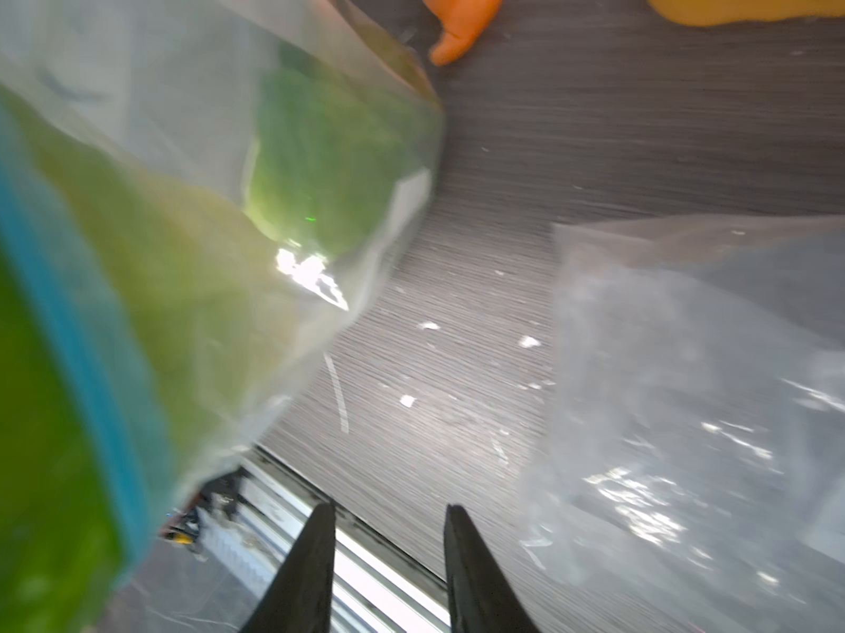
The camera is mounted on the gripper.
[request] To get my fingers lined up with the orange plush @ (x=461, y=36), which way and how far do I move sideways, in metres? Round it. Count left as positive.
[reply] -0.04
[request] Going by the picture from the wrist, should the gripper shift up or shift down to point at the orange plush @ (x=461, y=36)?
[reply] up
[request] Along the gripper's pointing direction, how far is the fingertip plane from the orange plush @ (x=461, y=36), in metres? Round it.
[reply] 0.23
